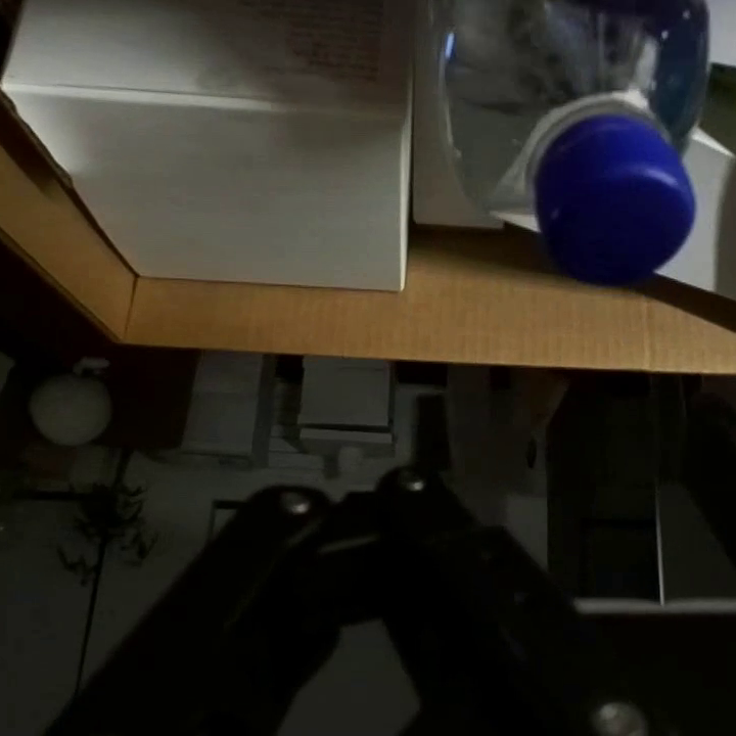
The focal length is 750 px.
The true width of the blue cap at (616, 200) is 2.9 cm.
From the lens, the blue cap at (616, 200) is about 14.0 cm away.
